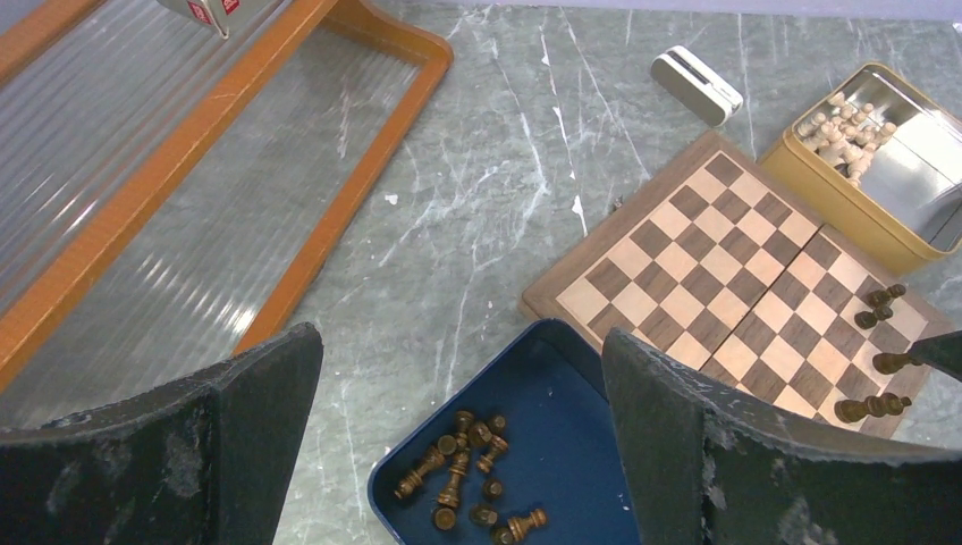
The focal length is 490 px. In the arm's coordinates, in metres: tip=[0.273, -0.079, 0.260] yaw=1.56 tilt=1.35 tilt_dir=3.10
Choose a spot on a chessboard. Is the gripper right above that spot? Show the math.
Chessboard: pixel (692, 271)
Where the gripper would land: (429, 440)
Gap right in the picture ≈ 0.223 m
Gap up in the picture ≈ 0.145 m
Picture right, in the arm's axes = (cos(yaw), sin(yaw)) = (cos(1.56), sin(1.56)) = (0.011, 1.000)
Picture up, in the arm's axes = (-sin(yaw), cos(yaw)) = (-1.000, 0.011)
Move = gap right × picture right + gap up × picture up = 0.223 × (0.011, 1.000) + 0.145 × (-1.000, 0.011) = (-0.143, 0.225) m
New position = tip + move = (0.273, -0.079) + (-0.143, 0.225) = (0.130, 0.146) m
Distance to move = √((-0.143)² + 0.225²) = 0.267 m
Lined up (within 0.02 m)? 0.267 ≥ 0.02, so no
